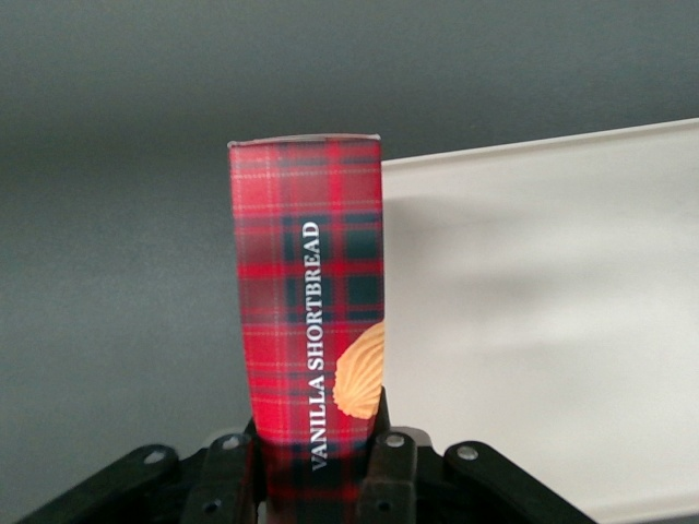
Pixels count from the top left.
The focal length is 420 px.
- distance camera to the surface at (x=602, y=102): 28 centimetres
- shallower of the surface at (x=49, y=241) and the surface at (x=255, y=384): the surface at (x=255, y=384)
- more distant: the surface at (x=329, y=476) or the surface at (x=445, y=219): the surface at (x=445, y=219)
